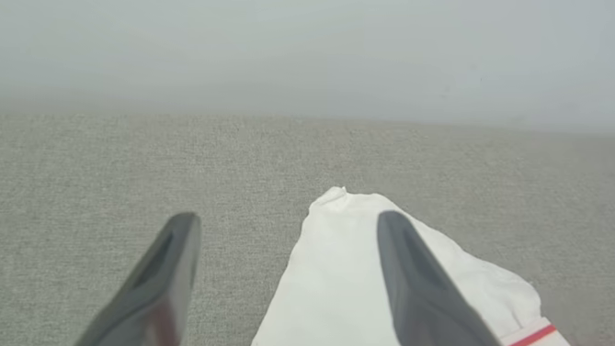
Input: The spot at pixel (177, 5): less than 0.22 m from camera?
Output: nope
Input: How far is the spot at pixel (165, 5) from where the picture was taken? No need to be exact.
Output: It's roughly 0.42 m from the lens.
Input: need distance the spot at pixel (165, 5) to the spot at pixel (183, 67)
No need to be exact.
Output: 0.06 m
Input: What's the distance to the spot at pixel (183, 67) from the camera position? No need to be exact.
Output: Maybe 0.47 m.
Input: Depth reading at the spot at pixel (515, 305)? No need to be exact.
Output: About 0.25 m from the camera.
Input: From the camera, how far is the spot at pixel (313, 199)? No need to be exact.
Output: Its depth is about 0.30 m.
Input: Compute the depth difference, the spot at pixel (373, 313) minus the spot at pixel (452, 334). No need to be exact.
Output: 0.16 m behind.
